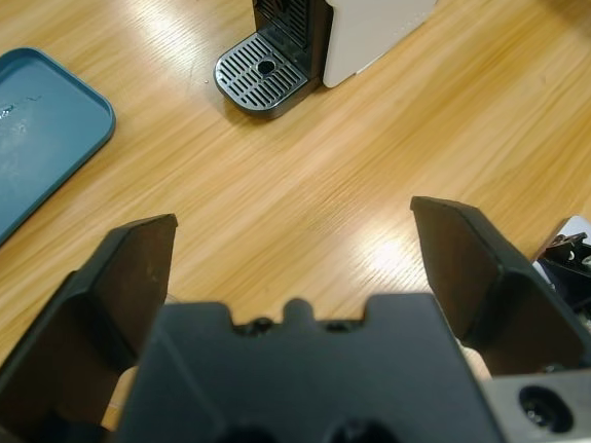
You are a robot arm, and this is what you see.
[request] Tell me which of the spot at (115, 23) and the spot at (256, 3) sits nearer to the lens.
[reply] spot at (256, 3)
[request] If I'm looking through this camera, how far away is the spot at (275, 258)? Give it in mm. Leave out the unit.
[reply] 289
[request] Checking: how far is the spot at (438, 183) from my camera right now? Give it in mm. Leave out the unit.
[reply] 322
[request] Is the gap between the camera and the spot at (417, 117) smaller than 800 millimeters? Return a boolean.
[reply] true
[request] Are the camera and the spot at (269, 40) separated by more than 600 millimeters? Return a boolean.
[reply] false
